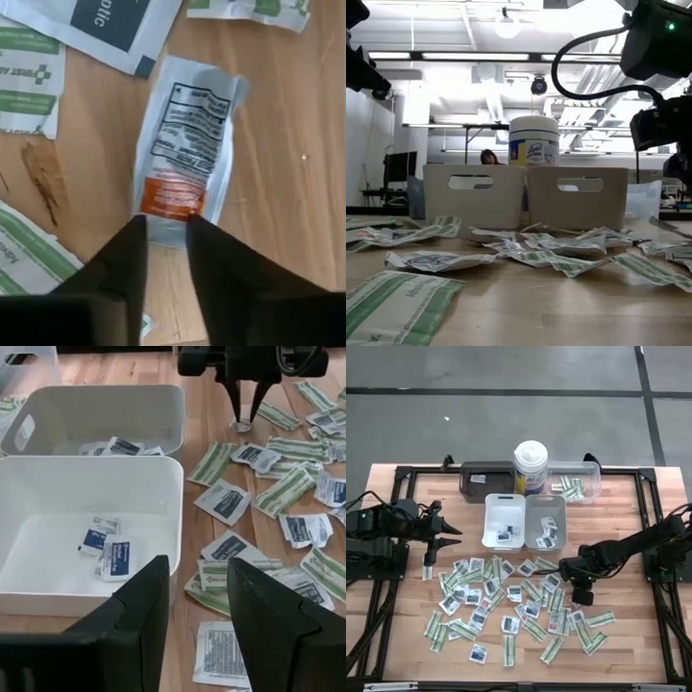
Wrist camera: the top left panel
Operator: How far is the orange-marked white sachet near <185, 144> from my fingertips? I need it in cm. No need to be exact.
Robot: 3 cm
